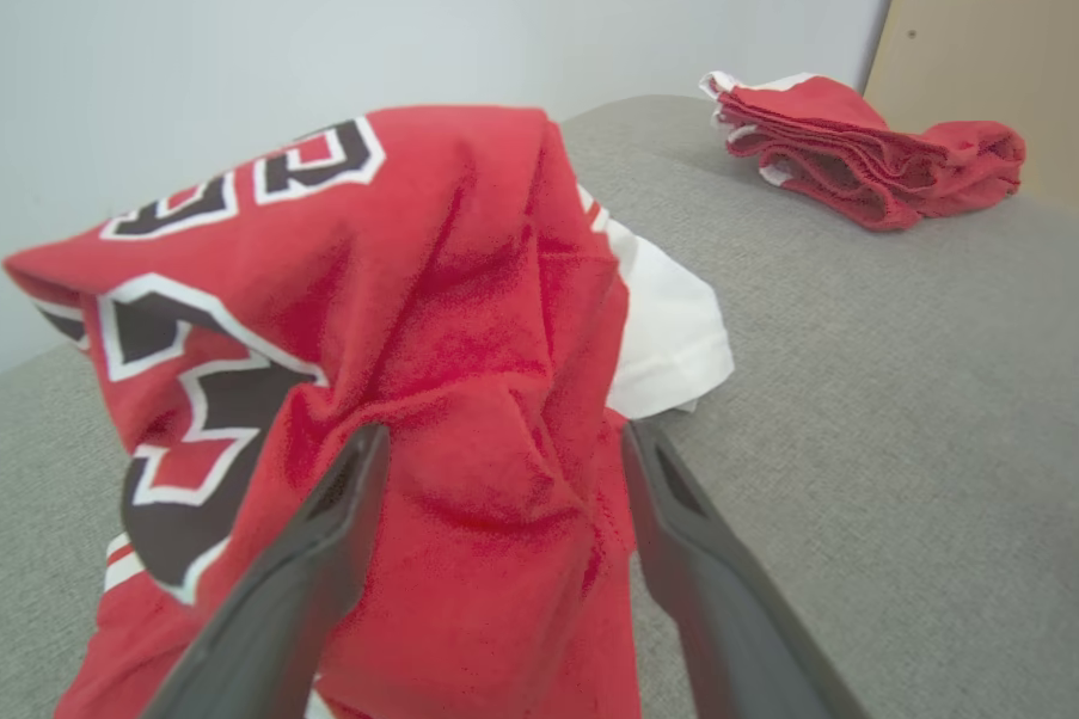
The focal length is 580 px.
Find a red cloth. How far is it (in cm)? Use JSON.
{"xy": [894, 178], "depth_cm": 30.3}
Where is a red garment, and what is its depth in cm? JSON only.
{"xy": [373, 282], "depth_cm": 10.3}
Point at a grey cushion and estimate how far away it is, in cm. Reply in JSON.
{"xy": [973, 443], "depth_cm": 22.3}
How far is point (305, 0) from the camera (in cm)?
44.5
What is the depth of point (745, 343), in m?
0.26
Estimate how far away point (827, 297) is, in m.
0.28
